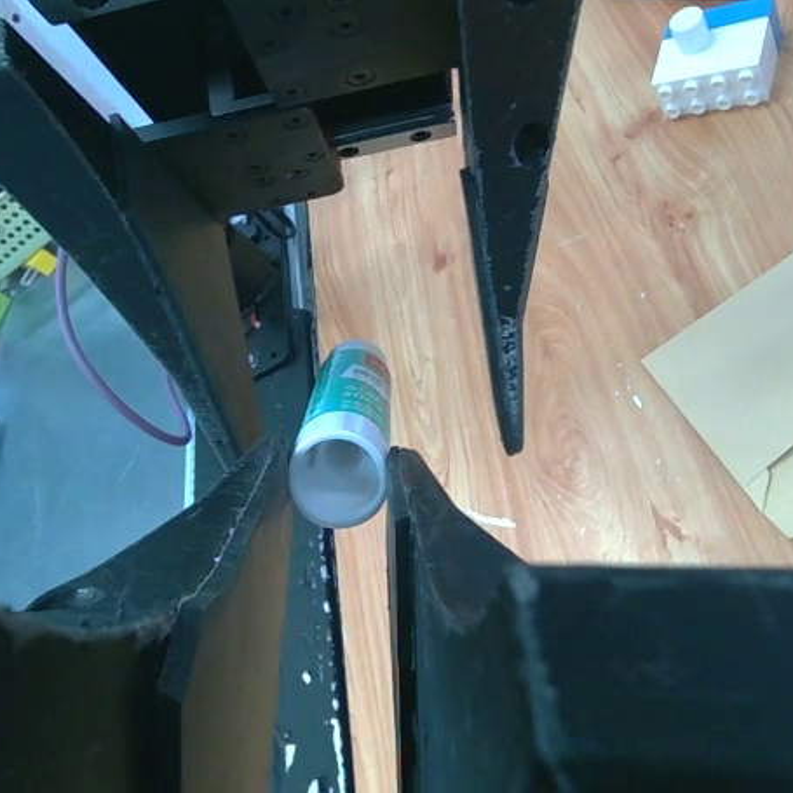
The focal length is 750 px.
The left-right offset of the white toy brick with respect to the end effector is twenty-two centimetres to the right.
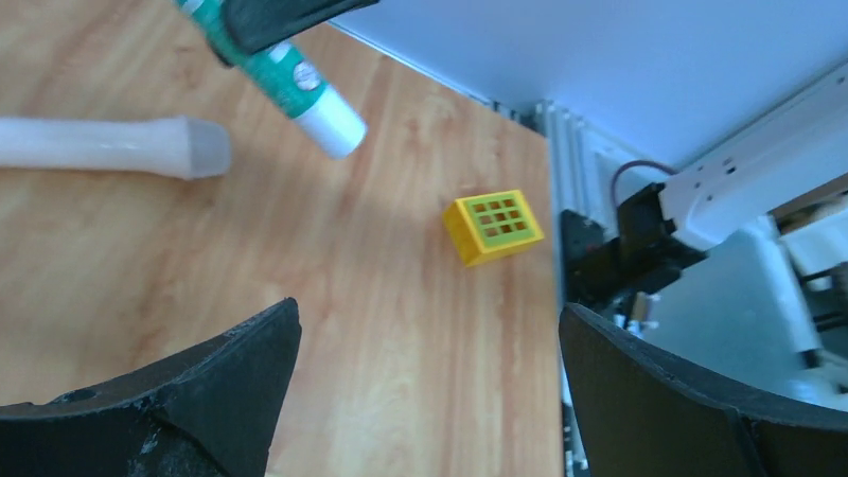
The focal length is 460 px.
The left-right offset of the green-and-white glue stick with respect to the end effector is five centimetres to the left.
